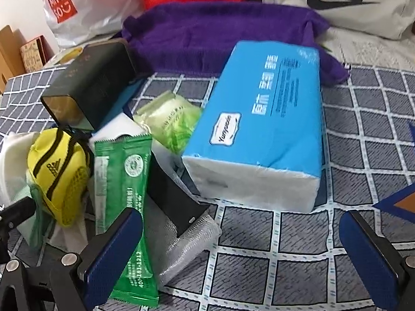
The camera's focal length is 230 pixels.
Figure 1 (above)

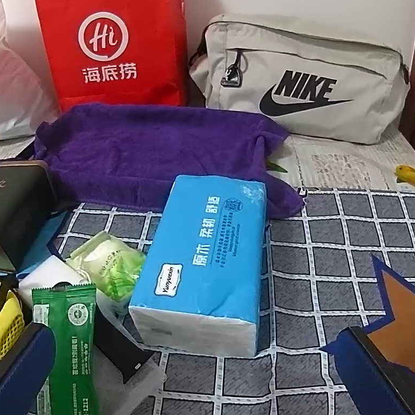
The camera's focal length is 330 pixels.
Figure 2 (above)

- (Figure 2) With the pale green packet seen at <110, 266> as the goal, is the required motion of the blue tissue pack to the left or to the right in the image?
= left
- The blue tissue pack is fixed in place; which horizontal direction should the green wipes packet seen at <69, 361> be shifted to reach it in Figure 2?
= right
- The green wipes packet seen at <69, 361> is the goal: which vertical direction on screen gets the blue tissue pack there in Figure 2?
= down
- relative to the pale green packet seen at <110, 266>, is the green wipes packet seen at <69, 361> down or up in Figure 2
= down
